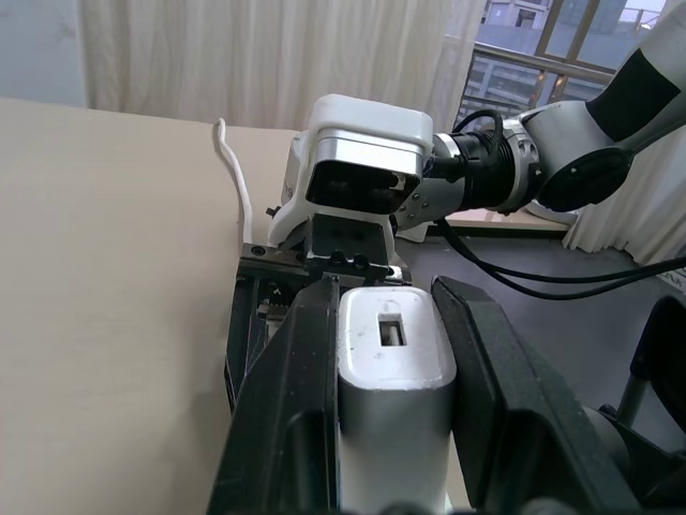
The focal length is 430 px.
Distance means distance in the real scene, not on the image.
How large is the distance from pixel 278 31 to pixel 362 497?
3.888 feet

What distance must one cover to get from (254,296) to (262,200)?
0.257 m

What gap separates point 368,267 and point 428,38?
1.304 meters

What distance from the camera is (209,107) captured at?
1.123 m

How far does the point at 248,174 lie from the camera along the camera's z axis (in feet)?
1.534

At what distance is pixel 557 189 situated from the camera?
0.946ft

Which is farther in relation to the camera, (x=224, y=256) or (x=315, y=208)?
(x=224, y=256)

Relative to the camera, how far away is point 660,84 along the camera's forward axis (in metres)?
0.253

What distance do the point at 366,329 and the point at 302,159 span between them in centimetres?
10.5

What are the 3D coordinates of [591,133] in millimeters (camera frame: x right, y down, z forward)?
(167, -84, 280)

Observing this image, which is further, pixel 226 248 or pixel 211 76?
pixel 211 76

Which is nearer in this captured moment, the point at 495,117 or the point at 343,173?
the point at 343,173

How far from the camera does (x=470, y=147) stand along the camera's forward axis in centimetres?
29.1

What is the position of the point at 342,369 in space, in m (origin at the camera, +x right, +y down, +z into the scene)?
(0.000, 0.020, 0.078)

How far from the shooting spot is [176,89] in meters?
1.085

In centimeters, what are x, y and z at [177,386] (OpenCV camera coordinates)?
(-8.0, 6.2, 20.4)

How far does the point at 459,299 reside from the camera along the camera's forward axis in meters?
0.082

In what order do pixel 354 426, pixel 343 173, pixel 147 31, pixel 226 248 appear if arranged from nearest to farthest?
pixel 354 426 < pixel 343 173 < pixel 226 248 < pixel 147 31

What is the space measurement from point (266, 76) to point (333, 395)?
1190mm

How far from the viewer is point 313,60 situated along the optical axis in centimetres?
114.1

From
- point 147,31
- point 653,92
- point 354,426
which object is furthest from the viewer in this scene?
point 147,31

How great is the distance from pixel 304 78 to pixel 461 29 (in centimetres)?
63.0

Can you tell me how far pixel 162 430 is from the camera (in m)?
0.183
